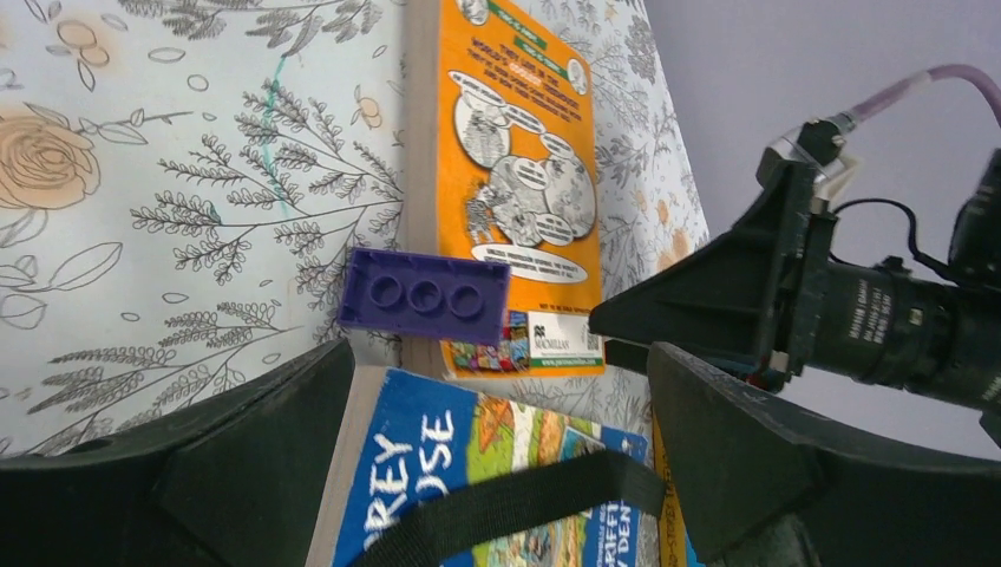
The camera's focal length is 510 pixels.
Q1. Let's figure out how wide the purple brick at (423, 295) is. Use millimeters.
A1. Approximately 31 millimeters.

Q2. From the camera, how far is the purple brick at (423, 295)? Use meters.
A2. Approximately 0.197 meters.

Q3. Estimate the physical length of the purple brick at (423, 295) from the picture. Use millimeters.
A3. Approximately 64 millimeters.

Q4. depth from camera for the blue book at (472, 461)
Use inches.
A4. Approximately 8.2 inches.

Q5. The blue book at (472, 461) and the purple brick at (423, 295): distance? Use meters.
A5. Approximately 0.071 meters.

